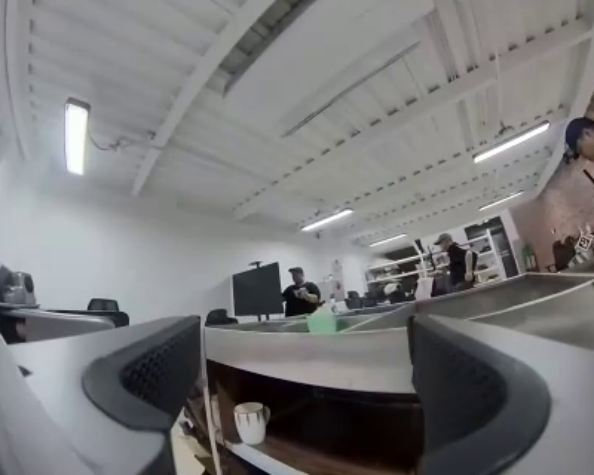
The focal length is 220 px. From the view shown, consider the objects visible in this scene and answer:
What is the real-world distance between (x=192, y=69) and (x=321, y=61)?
3.625 ft

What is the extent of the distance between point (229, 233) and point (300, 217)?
5.571ft

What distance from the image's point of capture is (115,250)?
2.73 m

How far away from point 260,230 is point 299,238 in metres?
1.13

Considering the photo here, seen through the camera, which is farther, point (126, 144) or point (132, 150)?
point (132, 150)

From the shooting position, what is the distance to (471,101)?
1.99 meters

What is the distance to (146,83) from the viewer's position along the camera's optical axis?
1.50 metres

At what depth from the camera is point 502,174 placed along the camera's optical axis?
12.237ft

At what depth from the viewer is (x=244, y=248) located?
4324 millimetres

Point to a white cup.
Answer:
(251,422)

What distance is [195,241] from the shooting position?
11.984 ft

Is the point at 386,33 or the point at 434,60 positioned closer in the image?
the point at 386,33

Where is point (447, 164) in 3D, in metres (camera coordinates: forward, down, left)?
(3.331, -1.220, -2.662)

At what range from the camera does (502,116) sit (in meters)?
2.20

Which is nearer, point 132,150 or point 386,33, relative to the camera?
point 386,33

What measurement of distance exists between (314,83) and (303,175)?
1.72 m

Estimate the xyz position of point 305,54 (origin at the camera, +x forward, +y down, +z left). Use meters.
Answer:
(1.180, -1.202, -0.048)

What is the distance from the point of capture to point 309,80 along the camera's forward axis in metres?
1.40
